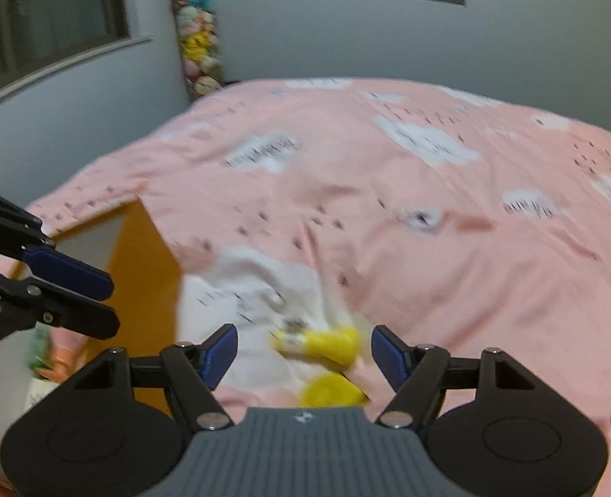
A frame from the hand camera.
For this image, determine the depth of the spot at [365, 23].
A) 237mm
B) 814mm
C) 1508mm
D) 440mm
C) 1508mm
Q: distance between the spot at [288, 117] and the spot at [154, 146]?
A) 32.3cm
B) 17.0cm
A) 32.3cm
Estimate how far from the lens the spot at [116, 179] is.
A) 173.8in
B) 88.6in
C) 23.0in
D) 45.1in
C) 23.0in
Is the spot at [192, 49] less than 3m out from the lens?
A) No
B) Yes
B) Yes
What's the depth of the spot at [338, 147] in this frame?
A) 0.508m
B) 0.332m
A) 0.508m
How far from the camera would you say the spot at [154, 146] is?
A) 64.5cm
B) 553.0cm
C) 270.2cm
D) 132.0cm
A) 64.5cm
